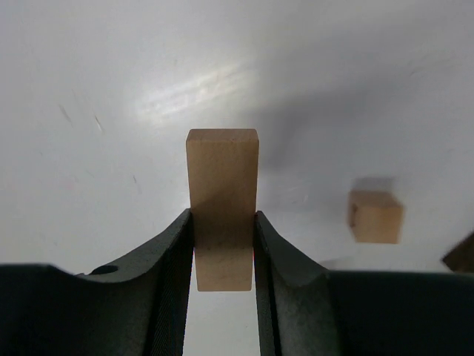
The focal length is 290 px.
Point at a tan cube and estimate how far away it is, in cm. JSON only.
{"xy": [375, 211], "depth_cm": 20.4}
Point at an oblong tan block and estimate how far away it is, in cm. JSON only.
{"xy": [223, 156], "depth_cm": 12.3}
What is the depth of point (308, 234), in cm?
24.0
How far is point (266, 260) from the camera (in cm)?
8.7
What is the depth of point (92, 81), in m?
0.216
